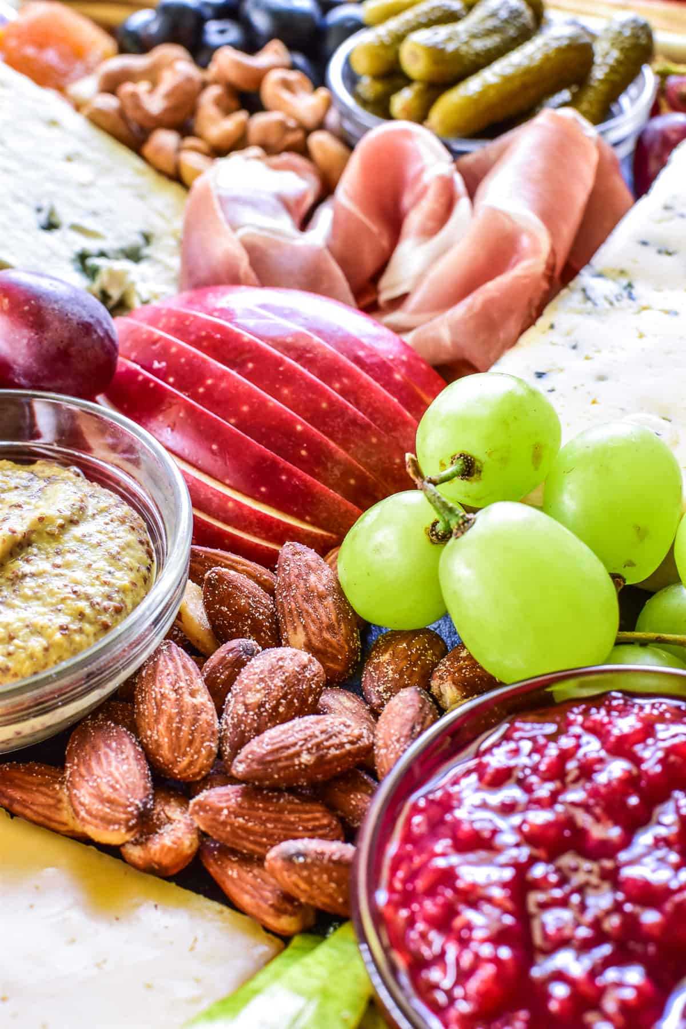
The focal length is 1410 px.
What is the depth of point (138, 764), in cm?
22.3
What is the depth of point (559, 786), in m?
0.199
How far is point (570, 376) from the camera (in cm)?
27.5
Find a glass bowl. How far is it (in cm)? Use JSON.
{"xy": [610, 128], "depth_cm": 34.7}
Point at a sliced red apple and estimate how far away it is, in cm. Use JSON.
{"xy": [285, 387], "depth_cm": 26.7}
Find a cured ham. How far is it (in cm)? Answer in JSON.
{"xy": [418, 230], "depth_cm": 31.9}
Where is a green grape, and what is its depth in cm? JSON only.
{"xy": [527, 595], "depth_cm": 21.4}
